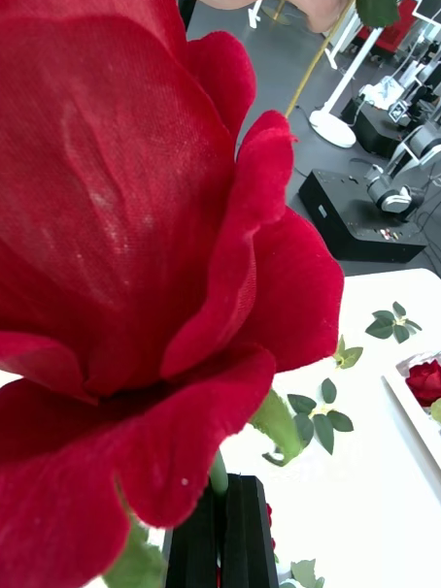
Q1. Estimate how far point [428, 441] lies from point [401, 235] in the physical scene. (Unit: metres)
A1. About 1.94 m.

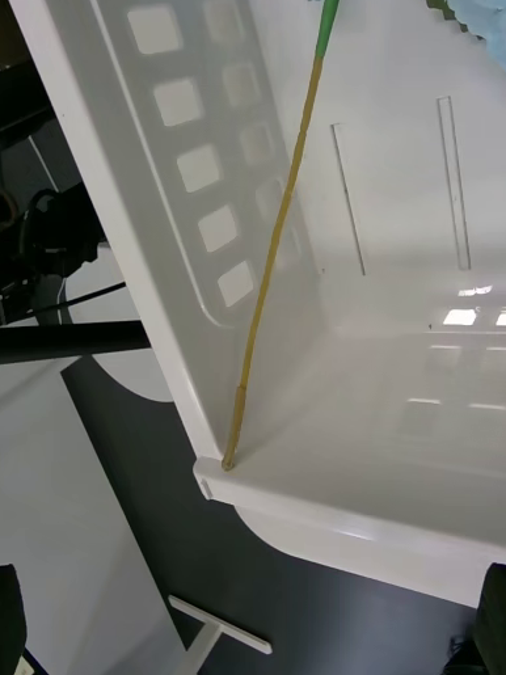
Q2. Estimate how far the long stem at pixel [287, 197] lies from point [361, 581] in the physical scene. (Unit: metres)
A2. About 1.75 m.

